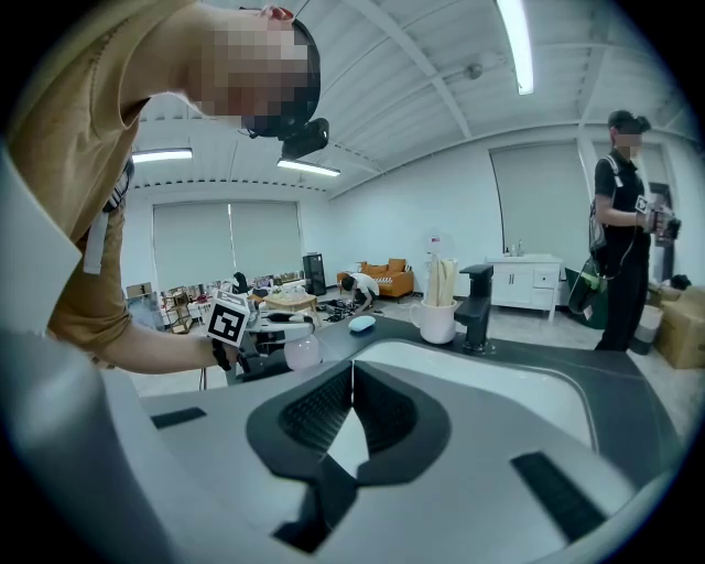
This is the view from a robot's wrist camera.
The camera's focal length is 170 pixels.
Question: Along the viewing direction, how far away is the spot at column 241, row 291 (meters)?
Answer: Close to 3.262 m.

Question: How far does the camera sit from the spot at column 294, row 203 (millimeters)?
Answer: Its depth is about 4061 mm.

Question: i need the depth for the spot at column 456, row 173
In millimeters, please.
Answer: I'd say 2164 mm.

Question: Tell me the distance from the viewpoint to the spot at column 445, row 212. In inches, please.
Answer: That's 97.1 in.

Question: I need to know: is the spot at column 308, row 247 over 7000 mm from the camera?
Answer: No

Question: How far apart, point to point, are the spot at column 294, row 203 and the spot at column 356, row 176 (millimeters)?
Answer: Close to 1745 mm.

